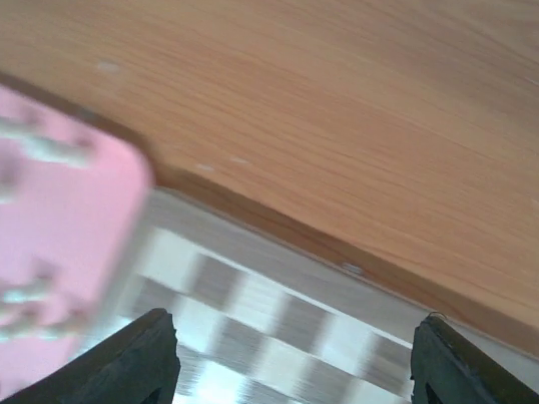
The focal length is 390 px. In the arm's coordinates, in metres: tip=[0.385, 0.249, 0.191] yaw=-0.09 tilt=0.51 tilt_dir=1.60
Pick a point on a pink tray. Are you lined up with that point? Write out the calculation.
Pink tray: pixel (68, 221)
Spot straight below the gripper: (314, 263)
Gap right in the image ≈ -0.179 m
Gap up in the image ≈ 0.025 m
Image right, in the arm's axes = (cos(yaw), sin(yaw)) = (cos(-0.09), sin(-0.09)) = (0.996, -0.090)
Image up, in the arm's axes = (-sin(yaw), cos(yaw)) = (0.090, 0.996)
Move = gap right × image right + gap up × image up = -0.179 × (0.996, -0.090) + 0.025 × (0.090, 0.996) = (-0.176, 0.041) m
New position = tip + move = (0.385, 0.249) + (-0.176, 0.041) = (0.209, 0.290) m
Distance to move = √((-0.176)² + 0.041²) = 0.181 m
Lined up (within 0.02 m)? 0.181 ≥ 0.02, so no
